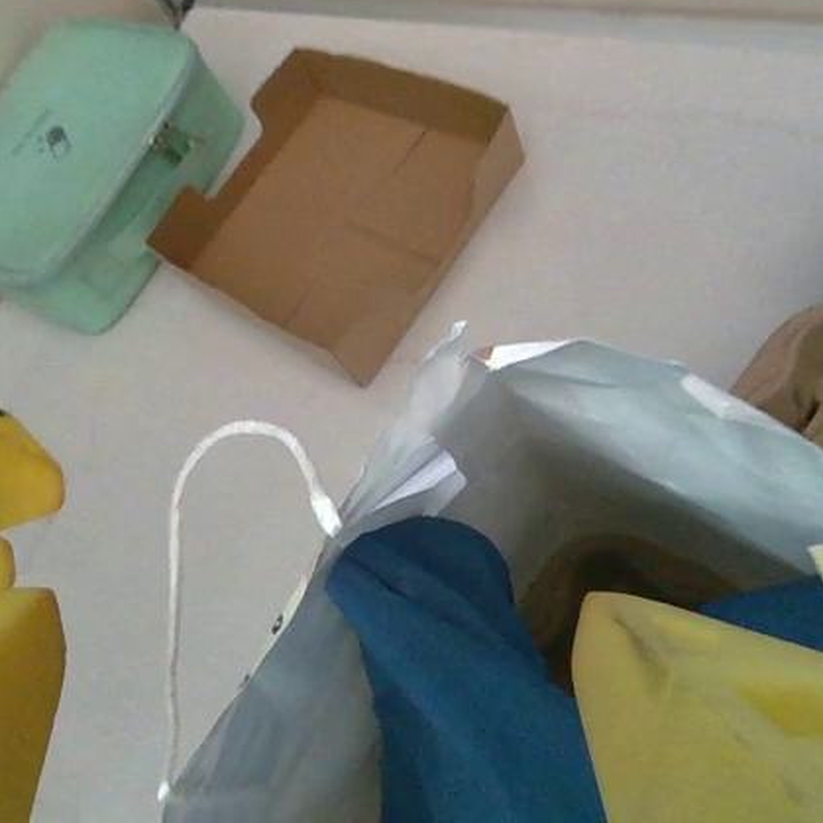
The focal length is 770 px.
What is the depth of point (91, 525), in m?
0.58
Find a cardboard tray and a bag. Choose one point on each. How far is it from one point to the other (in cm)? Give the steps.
Cardboard tray: at (376, 169), depth ≈ 60.5 cm
Bag: at (715, 493), depth ≈ 21.7 cm
Difference across the image ≈ 19.3 cm
Depth difference = 60.5 - 21.7 = 38.8 cm
Total distance = √(difference across the image² + depth difference²) = √(19.3² + 38.8²) = 43.3 cm
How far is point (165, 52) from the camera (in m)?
0.63
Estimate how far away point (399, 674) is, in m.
0.20
